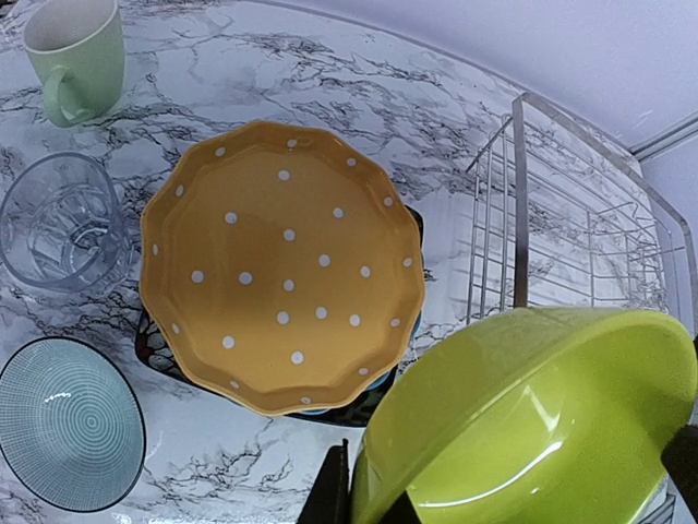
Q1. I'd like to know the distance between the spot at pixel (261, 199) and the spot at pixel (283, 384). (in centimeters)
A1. 12.2 cm

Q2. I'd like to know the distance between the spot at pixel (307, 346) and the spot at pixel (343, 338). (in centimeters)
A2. 2.6 cm

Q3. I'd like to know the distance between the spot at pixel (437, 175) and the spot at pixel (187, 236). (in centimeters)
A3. 26.4 cm

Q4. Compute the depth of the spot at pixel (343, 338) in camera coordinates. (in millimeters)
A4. 247 mm

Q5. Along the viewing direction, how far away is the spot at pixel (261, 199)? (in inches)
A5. 9.5 in

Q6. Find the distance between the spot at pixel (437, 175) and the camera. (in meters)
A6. 0.375 m

